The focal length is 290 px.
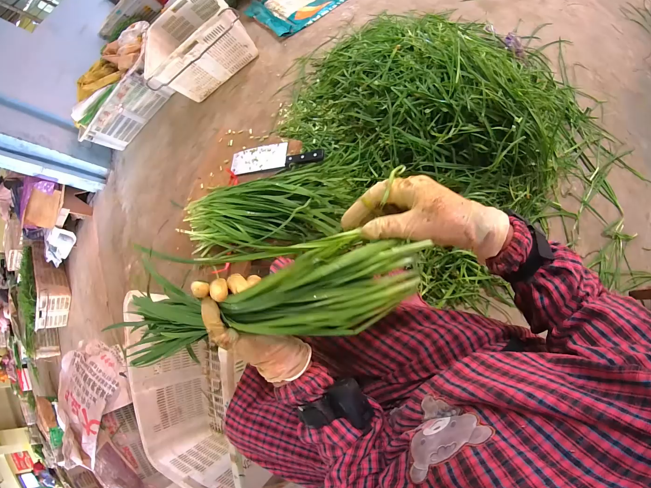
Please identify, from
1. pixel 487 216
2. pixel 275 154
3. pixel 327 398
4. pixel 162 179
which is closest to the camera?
pixel 487 216

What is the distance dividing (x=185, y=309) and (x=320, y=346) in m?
0.198

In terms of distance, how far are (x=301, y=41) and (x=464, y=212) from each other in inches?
48.88

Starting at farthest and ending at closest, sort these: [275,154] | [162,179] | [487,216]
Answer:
[162,179], [275,154], [487,216]

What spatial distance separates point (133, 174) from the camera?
1452 millimetres

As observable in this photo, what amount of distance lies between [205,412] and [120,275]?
3.211 ft

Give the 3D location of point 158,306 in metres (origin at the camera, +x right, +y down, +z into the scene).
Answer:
(-0.220, 0.081, 0.327)

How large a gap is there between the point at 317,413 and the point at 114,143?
1972mm

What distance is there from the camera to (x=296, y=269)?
29.3 cm

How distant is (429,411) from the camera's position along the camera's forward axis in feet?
0.857

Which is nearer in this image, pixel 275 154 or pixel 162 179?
pixel 275 154

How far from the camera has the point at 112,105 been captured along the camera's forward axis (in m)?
1.170

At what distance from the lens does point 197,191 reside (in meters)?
0.800

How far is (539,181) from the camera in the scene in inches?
25.88

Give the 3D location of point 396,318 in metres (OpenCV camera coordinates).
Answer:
(0.096, 0.101, 0.374)

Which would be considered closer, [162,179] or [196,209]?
[196,209]

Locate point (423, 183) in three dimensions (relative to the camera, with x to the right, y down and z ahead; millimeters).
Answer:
(100, -62, 279)

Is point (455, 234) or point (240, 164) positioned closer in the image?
point (455, 234)

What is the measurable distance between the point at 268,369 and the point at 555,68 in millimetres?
1377

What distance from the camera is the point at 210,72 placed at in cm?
111.3

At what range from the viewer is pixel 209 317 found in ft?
0.996

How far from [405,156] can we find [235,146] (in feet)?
1.559

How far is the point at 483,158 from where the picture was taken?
0.653m
